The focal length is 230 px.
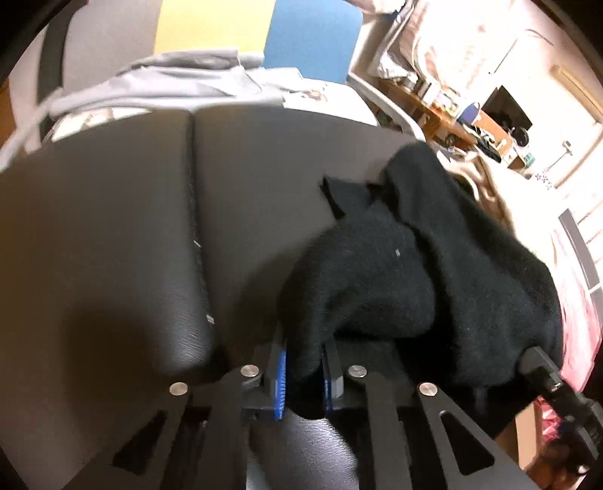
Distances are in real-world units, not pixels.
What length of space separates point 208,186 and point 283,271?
0.112m

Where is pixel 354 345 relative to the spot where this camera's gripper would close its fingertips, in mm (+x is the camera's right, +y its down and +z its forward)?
(37, 21, 18)

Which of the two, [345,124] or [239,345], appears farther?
[345,124]

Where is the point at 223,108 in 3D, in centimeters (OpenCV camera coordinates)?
(-12.0, -24.1, 28.6)

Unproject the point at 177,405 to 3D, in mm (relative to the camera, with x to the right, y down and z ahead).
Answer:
(-39, 45, 56)

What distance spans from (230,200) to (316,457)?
215 mm

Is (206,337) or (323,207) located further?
(323,207)

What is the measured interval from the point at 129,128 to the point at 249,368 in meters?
0.352

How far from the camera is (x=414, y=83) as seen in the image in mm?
860

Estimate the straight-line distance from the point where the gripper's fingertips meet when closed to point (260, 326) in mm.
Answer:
37

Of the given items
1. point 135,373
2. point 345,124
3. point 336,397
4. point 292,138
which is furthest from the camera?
point 345,124

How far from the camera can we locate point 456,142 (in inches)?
39.48

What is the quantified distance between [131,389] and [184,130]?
290 millimetres

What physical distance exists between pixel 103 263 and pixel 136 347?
2.89 inches

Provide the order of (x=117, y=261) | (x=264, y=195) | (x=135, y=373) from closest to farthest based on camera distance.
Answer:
(x=135, y=373) < (x=117, y=261) < (x=264, y=195)

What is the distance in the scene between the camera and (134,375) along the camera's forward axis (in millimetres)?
110

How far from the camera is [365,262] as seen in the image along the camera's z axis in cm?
13.9

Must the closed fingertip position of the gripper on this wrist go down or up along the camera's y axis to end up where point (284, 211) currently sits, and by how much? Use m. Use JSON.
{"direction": "up", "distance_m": 0.083}

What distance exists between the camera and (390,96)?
100.1cm

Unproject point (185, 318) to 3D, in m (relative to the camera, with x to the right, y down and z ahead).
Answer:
(-0.079, 0.038, 0.142)

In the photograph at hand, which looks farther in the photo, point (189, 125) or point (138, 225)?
point (189, 125)

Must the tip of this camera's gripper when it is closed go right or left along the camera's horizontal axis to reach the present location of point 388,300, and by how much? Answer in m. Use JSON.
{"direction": "right", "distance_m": 0.053}

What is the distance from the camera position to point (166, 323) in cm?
13.6

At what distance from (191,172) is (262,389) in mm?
218

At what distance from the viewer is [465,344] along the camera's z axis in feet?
0.404

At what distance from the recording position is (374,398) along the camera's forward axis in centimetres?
6.2

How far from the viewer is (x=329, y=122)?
1.140 ft
